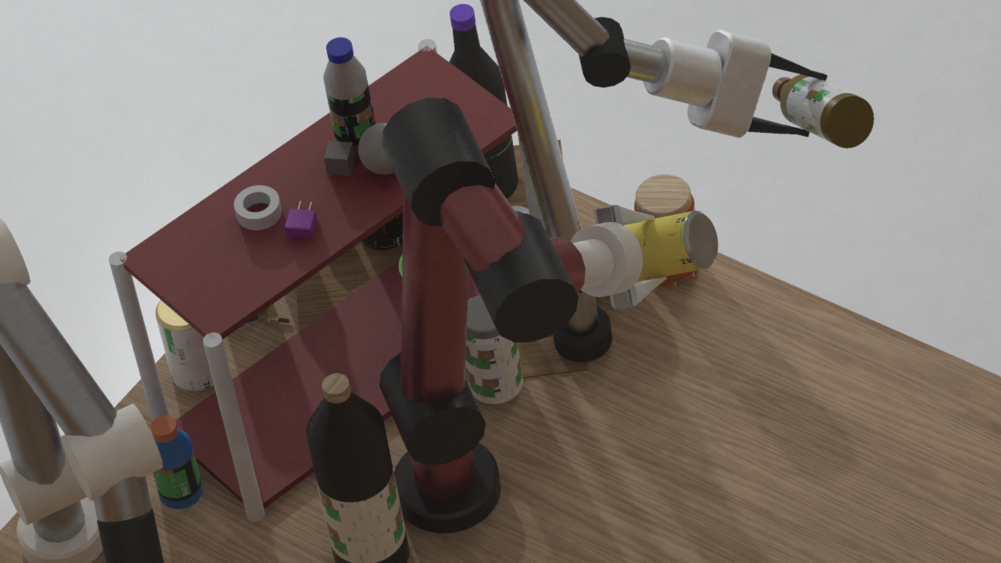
The plug at x=300, y=222 — depth? Give it in m. Round it.
4.3 m
How far is the surface at x=422, y=502 from where the picture was taken? Give it in m. Round it.
4.4 m
Give the depth of the surface at x=165, y=475 relative to the camera. Give it in m. Round it.
4.4 m
In this picture, how far from the camera is the jar at x=490, y=358? Give it in m. Round it.
4.4 m
From the camera, how far is the can at x=676, y=244? Give it in m. Round it.
4.2 m
Tell me how far into the scene the surface at x=371, y=378 sits, measured from the camera. Give it in m. Round it.
4.5 m
For this photo, is the surface at x=902, y=25 or the surface at x=580, y=27 closer to the camera?
the surface at x=580, y=27
